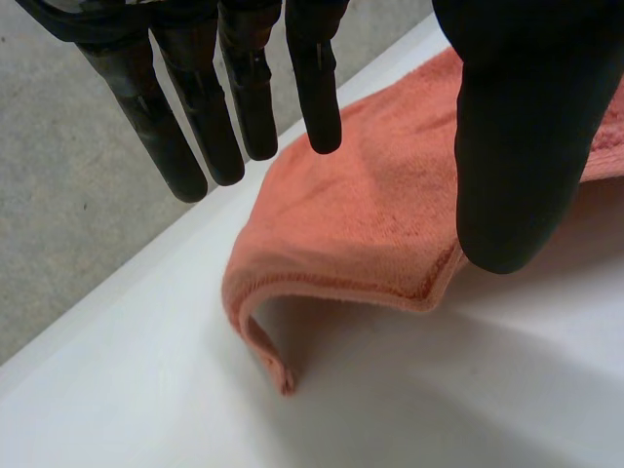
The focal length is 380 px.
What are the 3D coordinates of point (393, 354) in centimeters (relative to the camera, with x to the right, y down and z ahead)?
(3.2, 4.7, 15.1)

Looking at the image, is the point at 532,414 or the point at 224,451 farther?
the point at 224,451

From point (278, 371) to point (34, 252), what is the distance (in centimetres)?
51.9

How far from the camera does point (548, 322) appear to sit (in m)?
0.126

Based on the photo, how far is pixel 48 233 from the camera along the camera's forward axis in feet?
1.757

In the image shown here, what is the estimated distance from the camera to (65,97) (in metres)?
0.529

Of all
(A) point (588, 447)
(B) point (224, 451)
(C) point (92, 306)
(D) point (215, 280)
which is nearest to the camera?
(A) point (588, 447)

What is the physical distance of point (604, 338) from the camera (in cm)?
11.2

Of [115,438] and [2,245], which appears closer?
[115,438]

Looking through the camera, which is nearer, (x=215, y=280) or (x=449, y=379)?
(x=449, y=379)

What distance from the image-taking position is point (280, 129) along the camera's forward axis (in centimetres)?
70.3

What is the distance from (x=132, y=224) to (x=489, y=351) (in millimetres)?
576

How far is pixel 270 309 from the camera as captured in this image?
22.6 centimetres

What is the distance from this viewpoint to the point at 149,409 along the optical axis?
8.75 inches

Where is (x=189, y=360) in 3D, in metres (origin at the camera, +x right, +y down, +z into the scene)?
(-0.078, 0.078, 0.240)

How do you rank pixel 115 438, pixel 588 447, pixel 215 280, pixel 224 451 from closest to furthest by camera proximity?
pixel 588 447, pixel 224 451, pixel 115 438, pixel 215 280

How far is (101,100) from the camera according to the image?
1.811 ft

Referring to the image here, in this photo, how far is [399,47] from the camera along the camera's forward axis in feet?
2.468

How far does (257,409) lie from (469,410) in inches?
3.66

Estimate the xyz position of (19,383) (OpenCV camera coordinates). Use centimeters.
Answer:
(-31.8, 15.9, 41.0)

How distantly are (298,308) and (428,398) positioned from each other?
0.097 m

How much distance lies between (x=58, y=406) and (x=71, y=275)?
30.6 cm

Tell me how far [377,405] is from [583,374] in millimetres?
65
